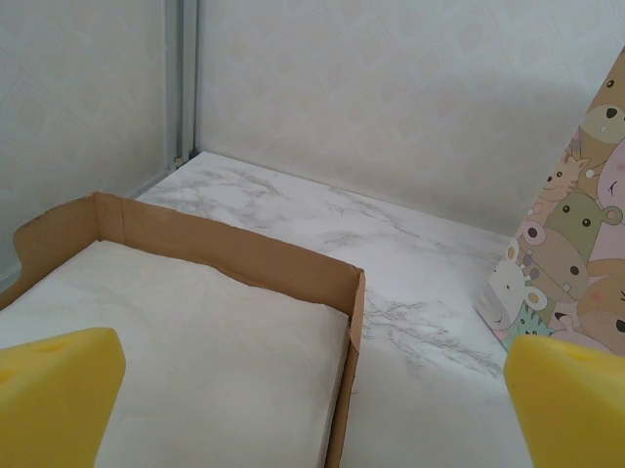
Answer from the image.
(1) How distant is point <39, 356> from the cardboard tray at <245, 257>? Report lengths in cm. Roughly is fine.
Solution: My estimate is 20 centimeters.
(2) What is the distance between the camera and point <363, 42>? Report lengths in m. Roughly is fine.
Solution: Roughly 0.42 meters.
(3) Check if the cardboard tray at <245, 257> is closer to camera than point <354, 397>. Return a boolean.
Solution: false
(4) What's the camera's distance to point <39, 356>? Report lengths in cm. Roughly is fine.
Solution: Approximately 8 centimeters.
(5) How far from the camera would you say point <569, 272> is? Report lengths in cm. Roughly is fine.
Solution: About 24 centimeters from the camera.
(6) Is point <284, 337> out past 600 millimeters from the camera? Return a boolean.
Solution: false
